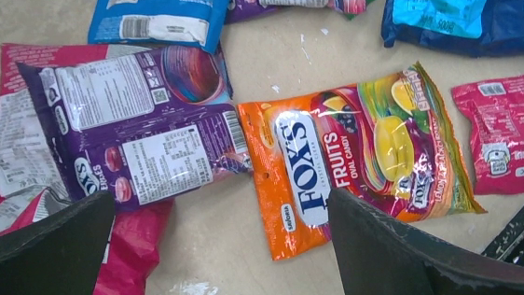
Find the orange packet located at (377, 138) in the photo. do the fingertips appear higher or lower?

Lower

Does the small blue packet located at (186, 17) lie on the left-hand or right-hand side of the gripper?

Left

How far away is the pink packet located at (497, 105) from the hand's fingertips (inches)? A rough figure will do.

About 11 in

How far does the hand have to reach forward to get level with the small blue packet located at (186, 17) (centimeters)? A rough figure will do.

About 21 cm

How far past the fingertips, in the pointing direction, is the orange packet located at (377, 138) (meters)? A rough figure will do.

About 0.12 m

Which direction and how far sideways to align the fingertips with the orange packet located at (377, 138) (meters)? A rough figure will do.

0.12 m right

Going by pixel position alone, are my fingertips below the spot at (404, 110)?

Yes

